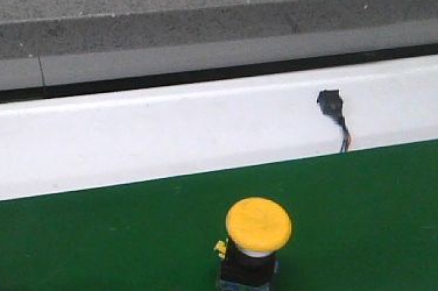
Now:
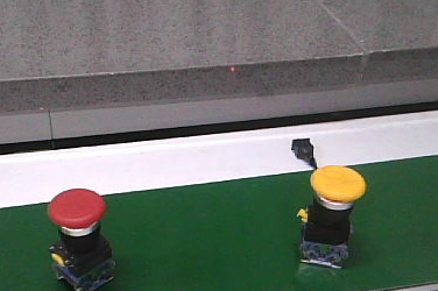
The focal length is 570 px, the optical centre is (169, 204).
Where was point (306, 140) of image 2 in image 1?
[335, 92]
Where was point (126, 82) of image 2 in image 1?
[130, 24]
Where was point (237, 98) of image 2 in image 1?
[258, 39]
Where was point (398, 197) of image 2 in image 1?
out of view
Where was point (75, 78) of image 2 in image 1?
[69, 21]
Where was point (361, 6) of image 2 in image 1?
out of view
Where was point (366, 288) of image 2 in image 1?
out of view
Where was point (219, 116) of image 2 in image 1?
[236, 59]
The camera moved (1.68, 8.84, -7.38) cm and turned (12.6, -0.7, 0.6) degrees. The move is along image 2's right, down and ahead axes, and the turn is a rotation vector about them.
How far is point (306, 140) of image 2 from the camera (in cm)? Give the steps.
Match in image 1: (335, 92)
Lens distortion: small
Without the rotation = (335, 92) rotated by (-12.6, 0.7, -0.6) degrees = (339, 217)
Shift in y = 217 − 140 = 77 px
Pixels from centre = 217 − 204 = 13 px
Depth = (focal length × move down − pixels from centre × move ahead) / shift = (570 × 8.84 − 13 × (-7.38)) / 77 = (5038.8 − (-95.94)) / 77 = 5134.74 / 77 = 66.7 cm
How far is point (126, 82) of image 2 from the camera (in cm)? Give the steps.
Match in image 1: (130, 24)
Lens distortion: small
Without the rotation = (130, 24) rotated by (-12.6, 0.7, -0.6) degrees = (137, 155)
Shift in y = 155 − 82 = 73 px
Pixels from centre = 155 − 204 = -49 px
Depth = (focal length × move down − pixels from centre × move ahead) / shift = (570 × 8.84 − (-49) × (-7.38)) / 73 = (5038.8 − 361.62) / 73 = 4677.18 / 73 = 64.1 cm
